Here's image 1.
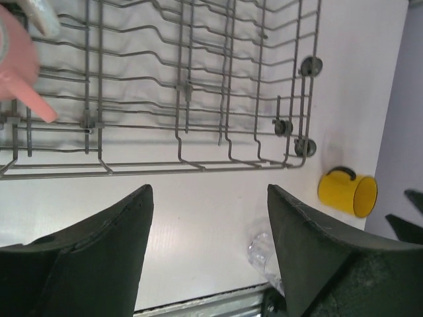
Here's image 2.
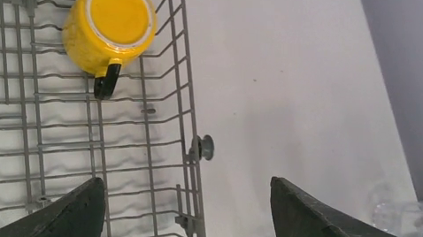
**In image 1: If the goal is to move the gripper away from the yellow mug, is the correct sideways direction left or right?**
Left.

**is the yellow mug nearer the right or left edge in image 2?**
Left.

